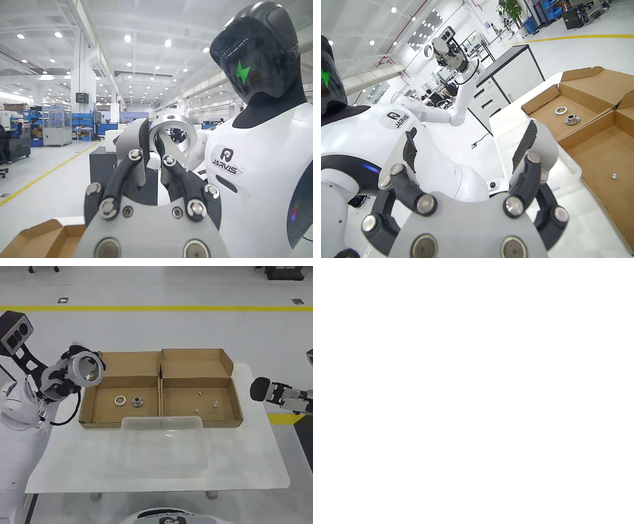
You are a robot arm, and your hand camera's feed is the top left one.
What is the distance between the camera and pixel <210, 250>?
Around 4.5 cm.
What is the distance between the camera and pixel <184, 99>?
Around 788.6 cm.
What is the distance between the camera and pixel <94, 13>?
Around 387.2 cm.
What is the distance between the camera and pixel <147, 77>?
Around 770.8 cm.
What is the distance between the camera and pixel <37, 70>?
Around 622.5 cm.
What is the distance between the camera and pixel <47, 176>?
Around 250.6 cm.
